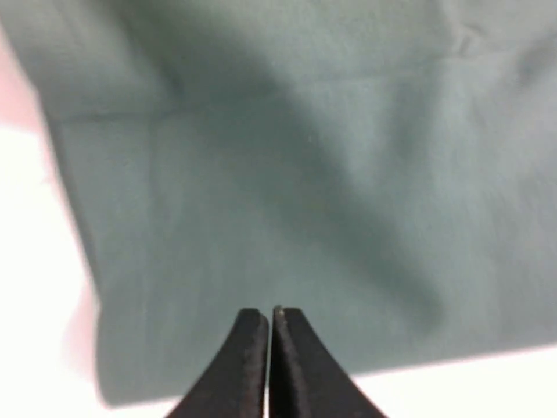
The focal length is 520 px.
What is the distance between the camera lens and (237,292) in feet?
0.681

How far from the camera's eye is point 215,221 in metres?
0.205

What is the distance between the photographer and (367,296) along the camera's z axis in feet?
0.656

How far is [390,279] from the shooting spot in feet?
0.647

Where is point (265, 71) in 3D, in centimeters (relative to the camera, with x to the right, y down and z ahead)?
(-0.5, -4.9, 18.6)

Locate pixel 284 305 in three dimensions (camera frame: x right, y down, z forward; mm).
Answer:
(2, 38, 206)

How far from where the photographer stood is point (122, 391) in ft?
0.729

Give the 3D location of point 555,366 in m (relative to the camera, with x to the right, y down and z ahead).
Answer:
(0.109, 0.062, 0.211)

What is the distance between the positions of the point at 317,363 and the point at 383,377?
0.447 ft

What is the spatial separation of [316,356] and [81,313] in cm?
15.6

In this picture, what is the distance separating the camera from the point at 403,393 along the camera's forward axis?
216 millimetres

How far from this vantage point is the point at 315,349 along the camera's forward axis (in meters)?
0.095

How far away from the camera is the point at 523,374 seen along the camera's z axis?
212 mm

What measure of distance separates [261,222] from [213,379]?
12.1cm

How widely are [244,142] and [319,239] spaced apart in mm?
47

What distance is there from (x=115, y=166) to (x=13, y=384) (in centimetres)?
10.9

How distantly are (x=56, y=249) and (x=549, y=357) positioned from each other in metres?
0.202

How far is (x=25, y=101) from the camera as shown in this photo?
0.202 m
